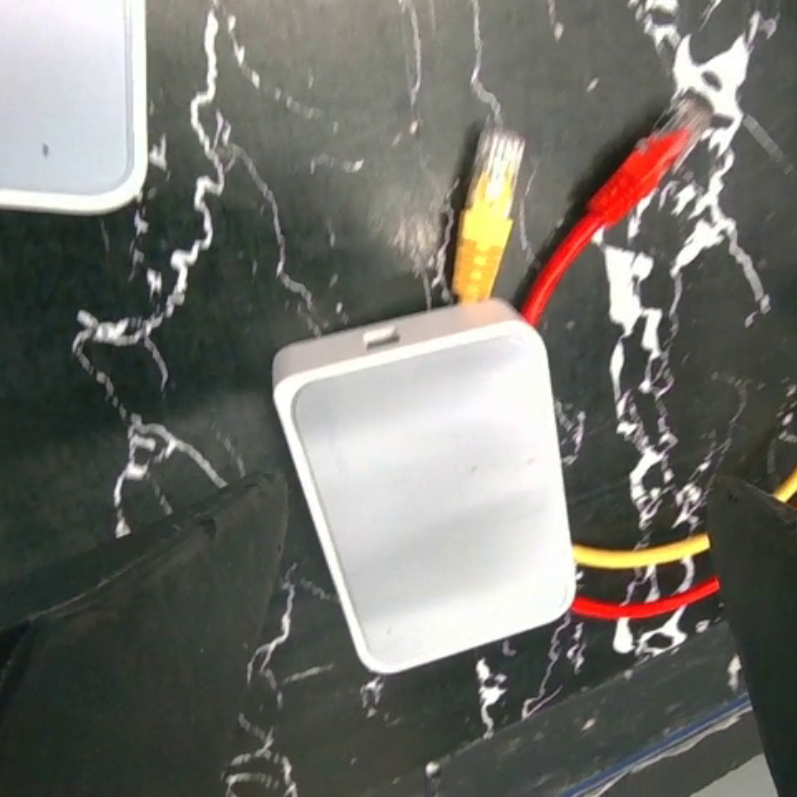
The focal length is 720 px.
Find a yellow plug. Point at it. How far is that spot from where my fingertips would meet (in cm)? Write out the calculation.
Where the fingertips would meet: pixel (493, 491), depth ≈ 14.9 cm
Yellow plug: pixel (485, 224), depth ≈ 19.2 cm
Ahead = object depth − fingertip depth = 19.2 − 14.9 = 4.3 cm
Right of the fingertips ≈ -0.3 cm
Down from the fingertips ≈ -6.6 cm
Straight-line distance = √(ahead² + right² + down²) = √(4.3² + (-0.3)² + (-6.6)²) = 7.9 cm
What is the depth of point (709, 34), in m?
0.21
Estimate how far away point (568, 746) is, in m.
0.33
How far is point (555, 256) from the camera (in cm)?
21.1
